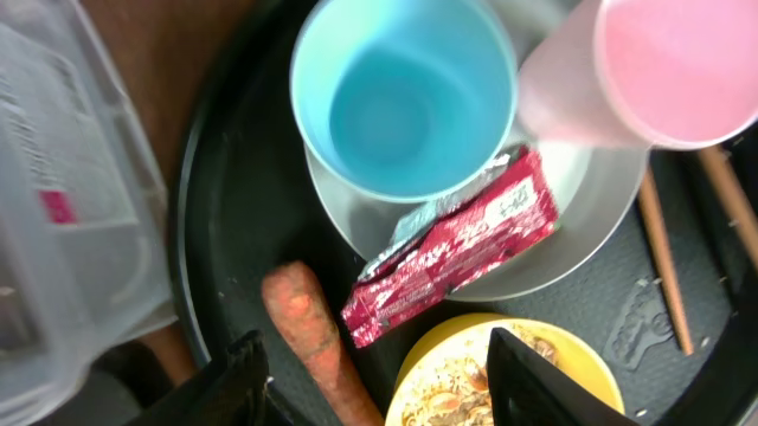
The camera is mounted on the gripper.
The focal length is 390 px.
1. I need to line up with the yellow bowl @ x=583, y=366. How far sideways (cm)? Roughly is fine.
It comes to 11 cm right.
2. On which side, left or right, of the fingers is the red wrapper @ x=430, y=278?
Right, as far as I can tell.
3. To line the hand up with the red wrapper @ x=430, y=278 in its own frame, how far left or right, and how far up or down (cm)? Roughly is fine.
It's 3 cm right and 4 cm down in the gripper's frame.
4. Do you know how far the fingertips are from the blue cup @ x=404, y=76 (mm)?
149 mm away.
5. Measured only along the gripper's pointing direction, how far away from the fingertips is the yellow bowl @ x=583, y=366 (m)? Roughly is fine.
0.07 m ahead.
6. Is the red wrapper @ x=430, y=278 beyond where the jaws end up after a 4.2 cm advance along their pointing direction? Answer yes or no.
Yes.
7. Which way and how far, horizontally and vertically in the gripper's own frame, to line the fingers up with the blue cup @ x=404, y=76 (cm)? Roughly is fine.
The alignment correction needed for the blue cup @ x=404, y=76 in the tool frame is 1 cm right and 5 cm up.
